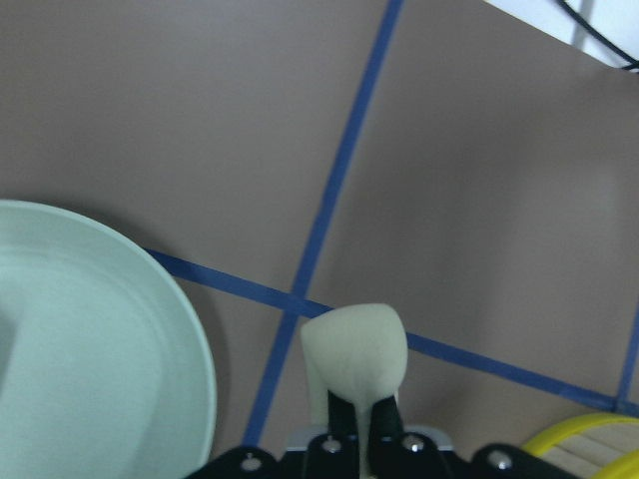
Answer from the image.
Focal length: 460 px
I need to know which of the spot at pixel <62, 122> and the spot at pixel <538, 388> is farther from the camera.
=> spot at pixel <538, 388>
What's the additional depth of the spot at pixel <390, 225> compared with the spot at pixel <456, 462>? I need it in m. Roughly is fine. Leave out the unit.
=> 0.18
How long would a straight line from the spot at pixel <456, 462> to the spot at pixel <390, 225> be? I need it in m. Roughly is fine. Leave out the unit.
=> 0.19
